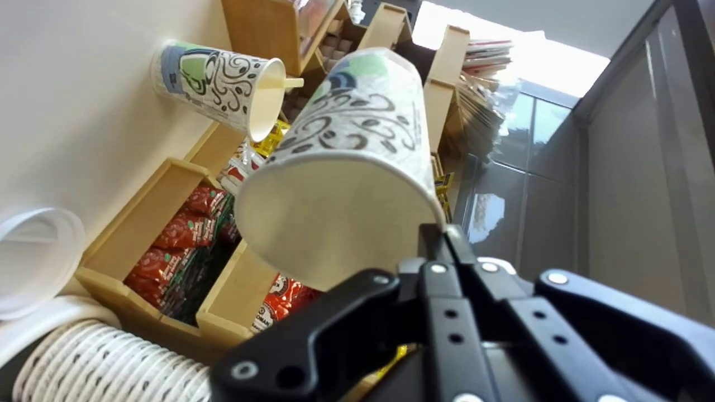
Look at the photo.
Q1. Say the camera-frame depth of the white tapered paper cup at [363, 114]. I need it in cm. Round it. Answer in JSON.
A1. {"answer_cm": 17}

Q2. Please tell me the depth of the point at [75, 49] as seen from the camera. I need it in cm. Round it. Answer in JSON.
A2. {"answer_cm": 31}

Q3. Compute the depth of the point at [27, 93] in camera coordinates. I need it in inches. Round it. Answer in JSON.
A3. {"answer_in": 11}

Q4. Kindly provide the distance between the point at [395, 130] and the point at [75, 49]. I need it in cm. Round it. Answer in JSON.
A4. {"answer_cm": 29}

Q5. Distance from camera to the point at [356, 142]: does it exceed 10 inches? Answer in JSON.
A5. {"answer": false}

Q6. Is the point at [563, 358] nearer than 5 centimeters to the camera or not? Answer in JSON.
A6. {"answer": false}

